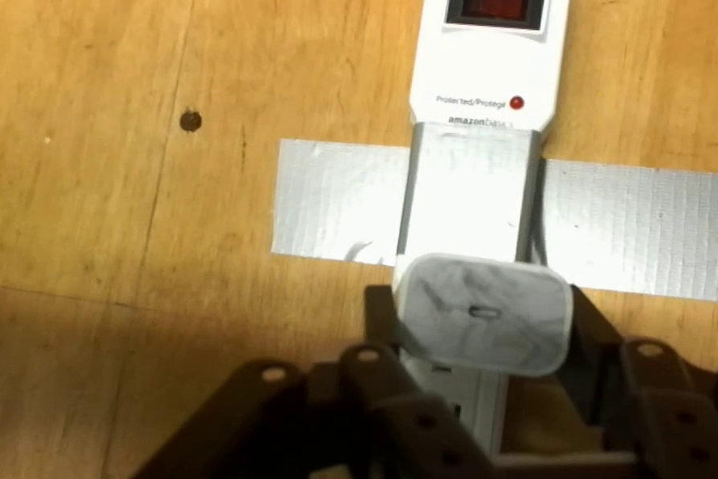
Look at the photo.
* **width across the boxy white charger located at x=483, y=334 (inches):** 1.1
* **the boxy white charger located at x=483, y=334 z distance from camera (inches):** 6.0
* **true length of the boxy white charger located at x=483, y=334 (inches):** 1.8
